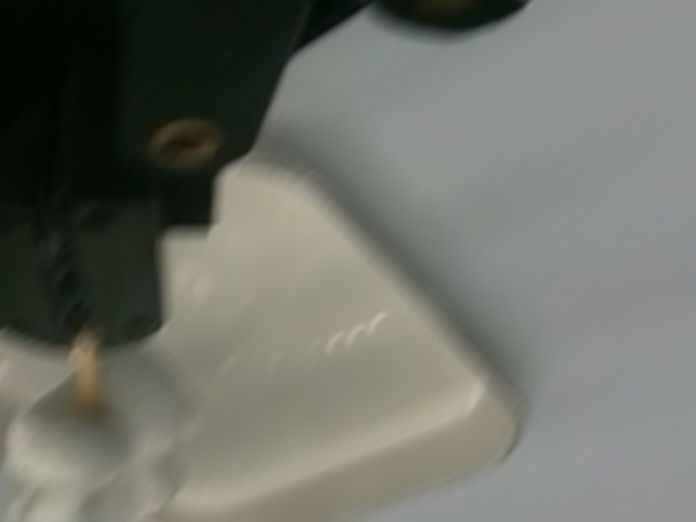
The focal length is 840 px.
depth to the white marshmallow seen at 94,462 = 116 mm
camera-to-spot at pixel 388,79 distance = 205 mm
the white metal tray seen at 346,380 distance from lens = 275 mm
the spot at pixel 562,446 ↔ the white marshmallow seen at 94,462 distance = 221 mm
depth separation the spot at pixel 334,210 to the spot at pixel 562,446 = 96 mm
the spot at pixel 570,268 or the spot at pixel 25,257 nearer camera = the spot at pixel 25,257
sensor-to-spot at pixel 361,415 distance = 286 mm
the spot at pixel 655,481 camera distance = 322 mm
